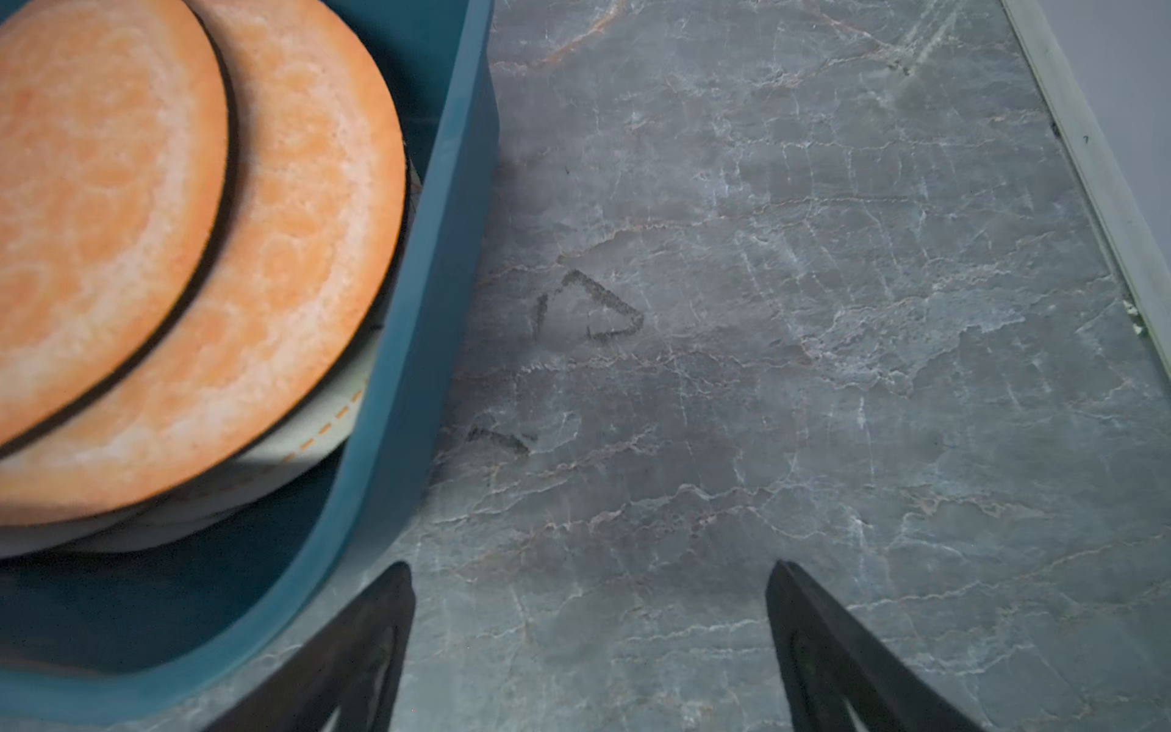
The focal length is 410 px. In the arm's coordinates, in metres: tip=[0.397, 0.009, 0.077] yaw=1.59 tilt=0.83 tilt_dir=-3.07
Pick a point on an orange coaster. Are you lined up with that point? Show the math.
Orange coaster: at (270, 321)
Going straight down, the gripper lands at: (595, 569)
Offset right in the image ≈ -0.115 m
Offset up in the image ≈ 0.075 m
Image right, in the arm's axes = (cos(yaw), sin(yaw)) = (cos(1.59), sin(1.59)) = (-0.019, 1.000)
Image up, in the arm's axes = (-sin(yaw), cos(yaw)) = (-1.000, -0.019)
Move = offset right × image right + offset up × image up = -0.115 × (-0.019, 1.000) + 0.075 × (-1.000, -0.019) = (-0.073, -0.116) m
New position = tip + move = (0.397, 0.009) + (-0.073, -0.116) = (0.324, -0.107) m
Distance to move = √((-0.073)² + (-0.116)²) = 0.137 m
Lined up (within 0.02 m)? 0.137 ≥ 0.02, so no
